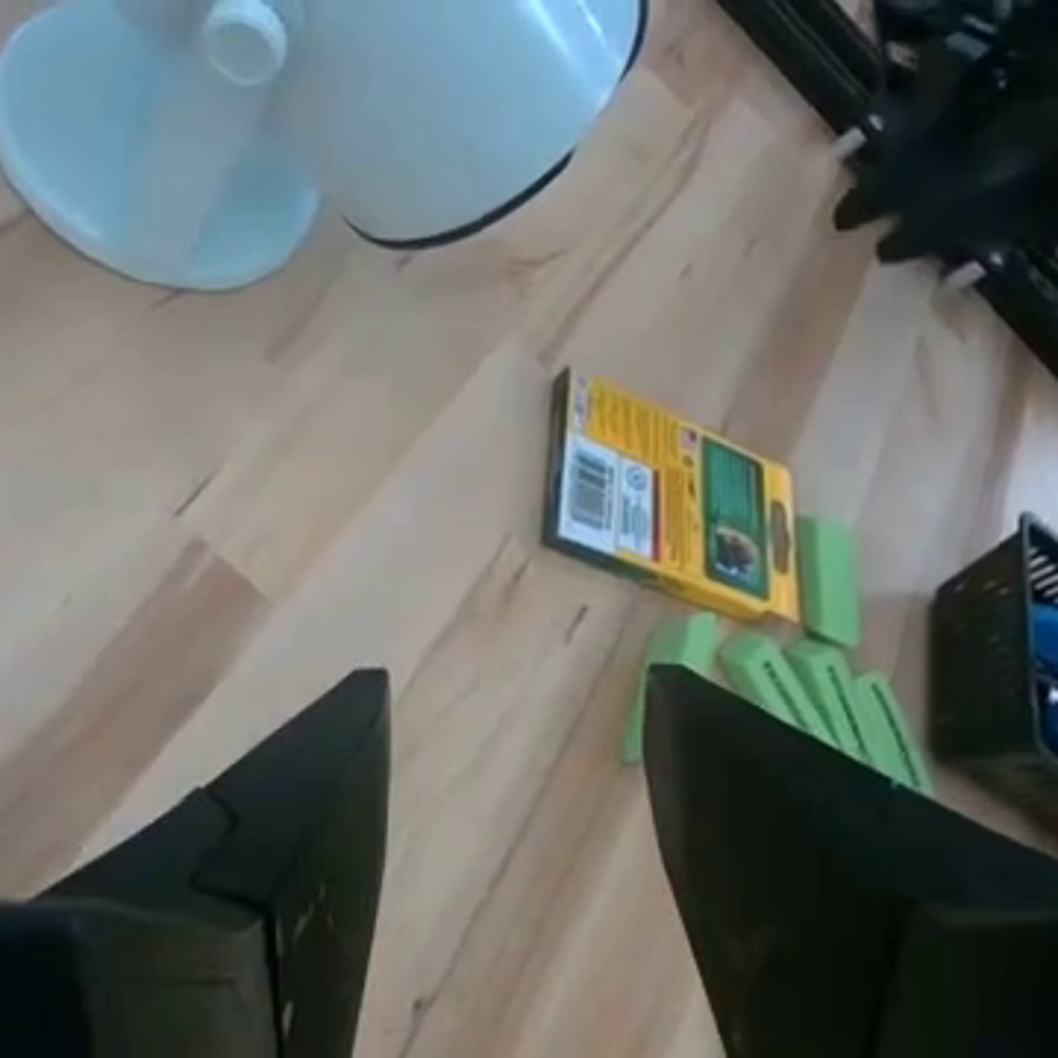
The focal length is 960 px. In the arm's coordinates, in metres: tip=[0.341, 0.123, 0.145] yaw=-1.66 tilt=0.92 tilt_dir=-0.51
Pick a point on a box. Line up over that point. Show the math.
Box: pixel (665, 501)
Where the gripper would land: (180, 869)
Offset right in the image ≈ 0.162 m
Offset up in the image ≈ 0.140 m
Image right, in the arm's axes = (cos(yaw), sin(yaw)) = (cos(-1.66), sin(-1.66)) = (-0.089, -0.996)
Image up, in the arm's axes = (-sin(yaw), cos(yaw)) = (0.996, -0.089)
Move = offset right × image right + offset up × image up = 0.162 × (-0.089, -0.996) + 0.140 × (0.996, -0.089) = (0.125, -0.174) m
Goal = tip + move = (0.341, 0.123) + (0.125, -0.174) = (0.466, -0.051) m
Length of the move = √(0.125² + (-0.174)²) = 0.214 m
Already lined up (within 0.02 m)? 0.214 ≥ 0.02, so no
